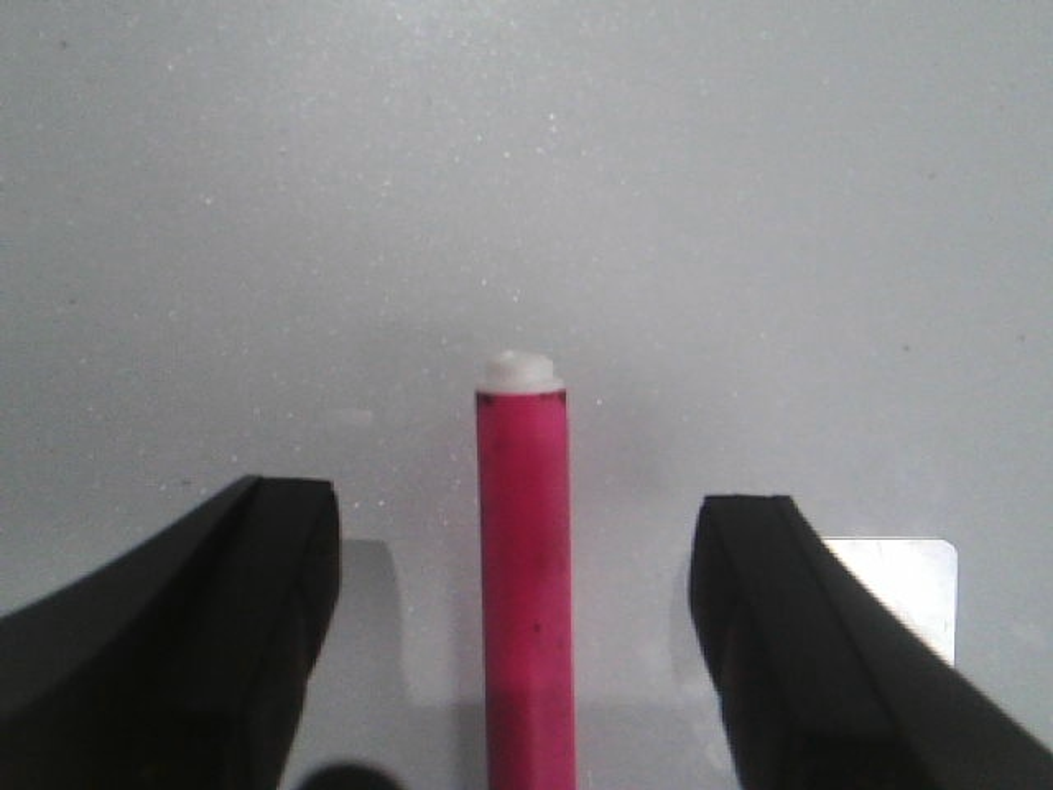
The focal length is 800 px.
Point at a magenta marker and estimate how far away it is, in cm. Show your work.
Position in the image: (520, 399)
Edges: (482, 571), (569, 569)
Size in pixels = √((569 - 482)² + (571 - 569)²) = 87 px
Actual size ≈ 1.5 cm
Depth = focal length × actual size / size in pixels = 800 × 1.5 / 87 = 13.8 cm
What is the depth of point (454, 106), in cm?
14.7
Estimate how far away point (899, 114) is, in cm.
14.9
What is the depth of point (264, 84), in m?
0.15
